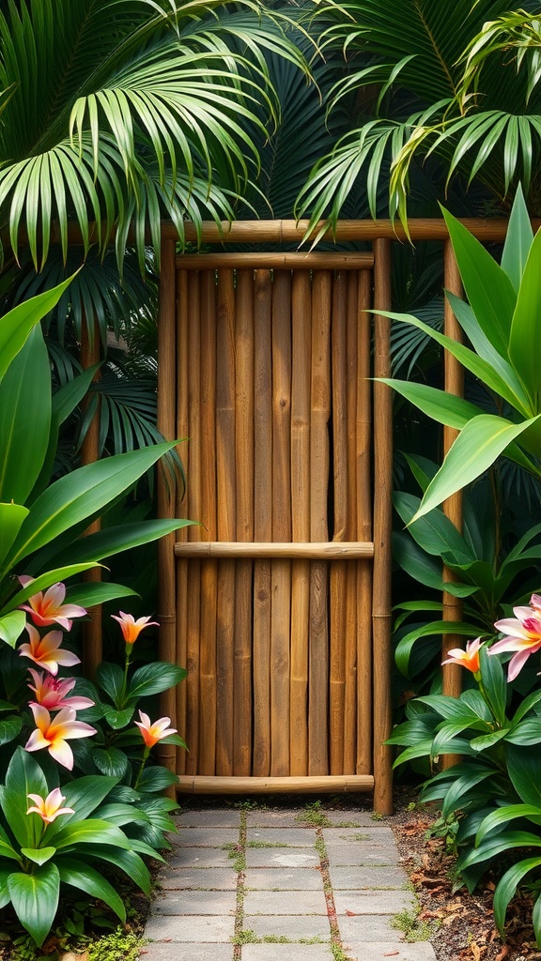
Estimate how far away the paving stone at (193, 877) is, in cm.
262.9
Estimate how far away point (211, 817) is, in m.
3.080
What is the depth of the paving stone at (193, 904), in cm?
248.8
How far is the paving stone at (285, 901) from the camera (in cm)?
248.2
